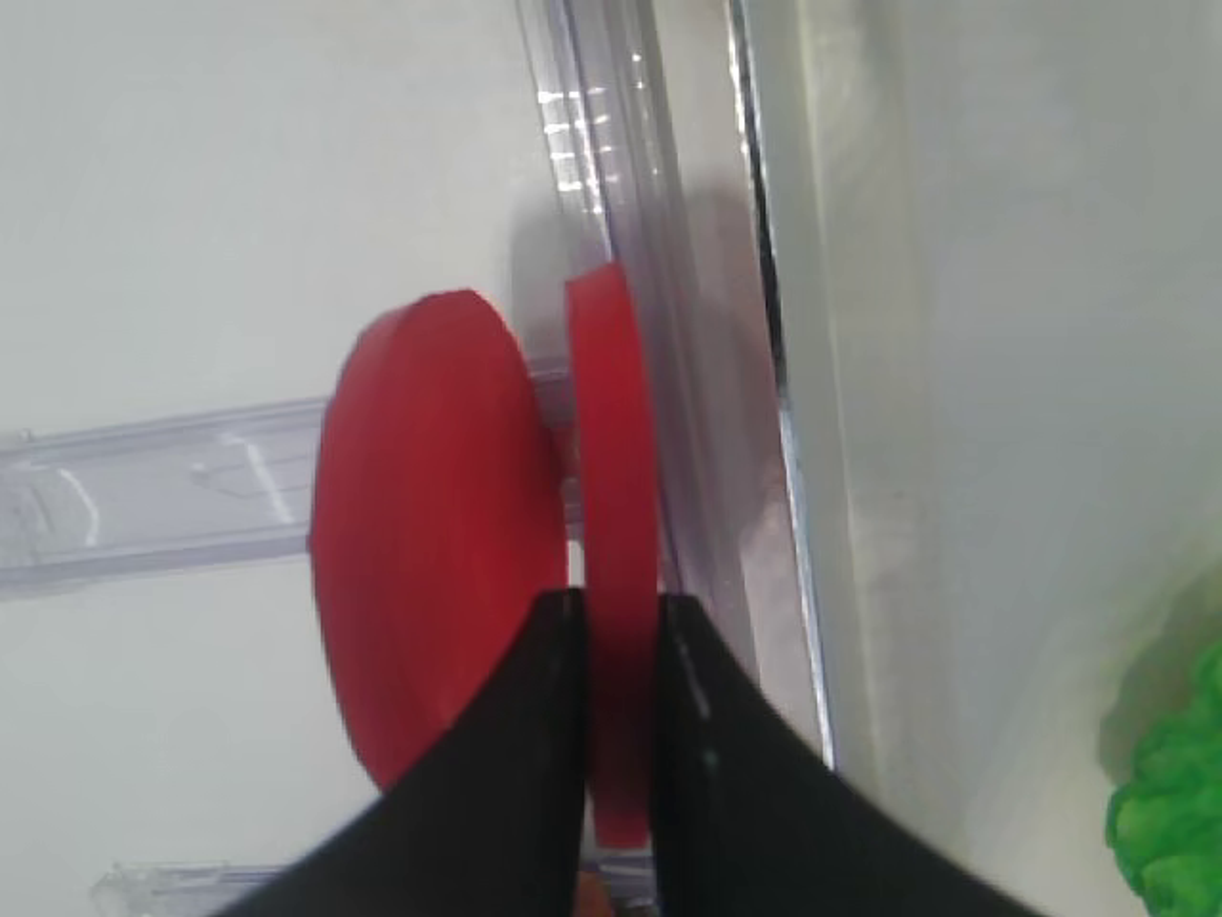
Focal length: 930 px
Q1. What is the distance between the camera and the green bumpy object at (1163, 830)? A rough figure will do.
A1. 0.18 metres.

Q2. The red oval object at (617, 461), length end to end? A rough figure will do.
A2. 0.07 metres.

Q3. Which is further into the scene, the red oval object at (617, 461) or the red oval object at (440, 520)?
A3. The red oval object at (440, 520).

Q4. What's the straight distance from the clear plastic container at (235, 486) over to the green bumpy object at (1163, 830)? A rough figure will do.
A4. 0.20 metres.

